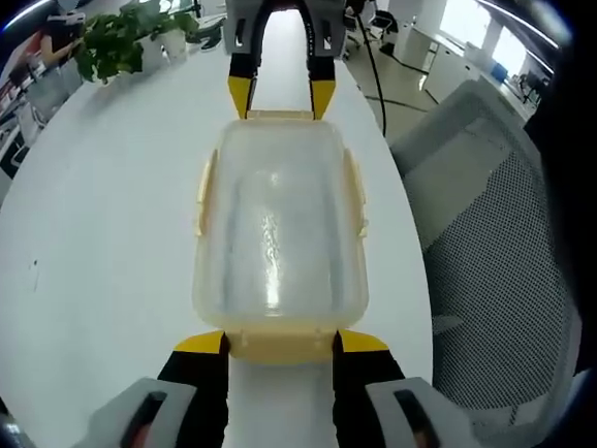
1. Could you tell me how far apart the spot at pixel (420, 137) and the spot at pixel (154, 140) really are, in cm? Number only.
39.7
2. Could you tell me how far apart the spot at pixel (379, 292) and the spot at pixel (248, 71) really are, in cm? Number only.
23.8
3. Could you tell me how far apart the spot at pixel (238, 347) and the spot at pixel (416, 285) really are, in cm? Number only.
18.9
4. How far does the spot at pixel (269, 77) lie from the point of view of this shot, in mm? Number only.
371
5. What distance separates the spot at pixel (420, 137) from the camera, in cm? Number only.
25.5
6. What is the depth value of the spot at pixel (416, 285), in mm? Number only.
204
